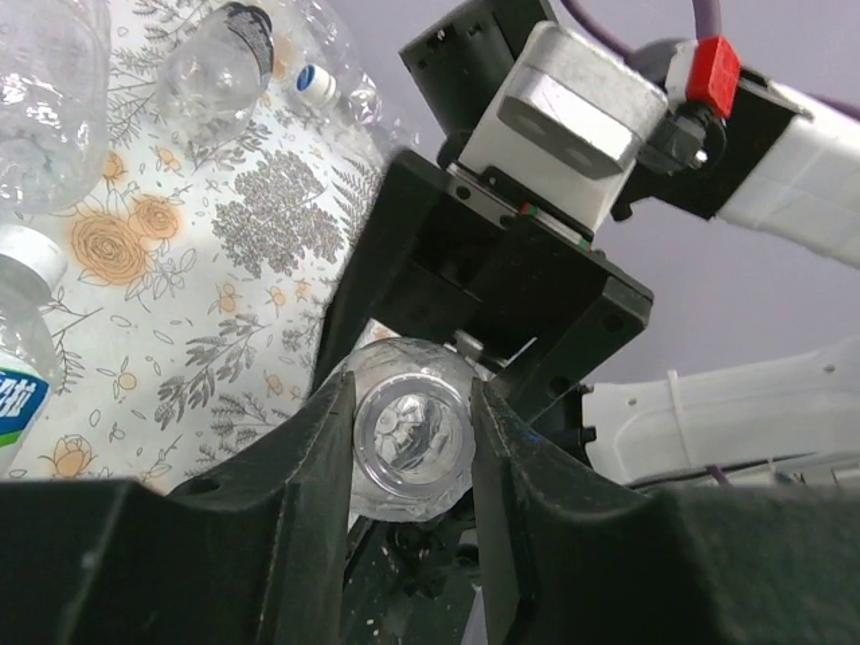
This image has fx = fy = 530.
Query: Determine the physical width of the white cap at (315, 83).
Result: 0.037 meters
